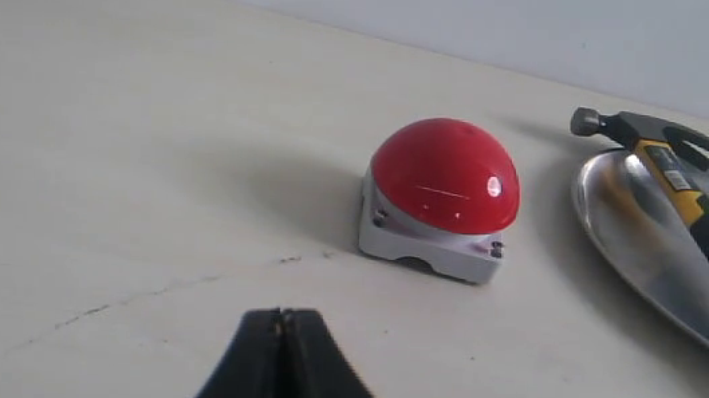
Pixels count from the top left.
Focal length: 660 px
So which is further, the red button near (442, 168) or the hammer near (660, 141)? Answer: The hammer.
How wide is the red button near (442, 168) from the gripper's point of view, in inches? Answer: 3.4 in.
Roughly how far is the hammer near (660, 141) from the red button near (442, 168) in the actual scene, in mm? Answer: 259 mm.
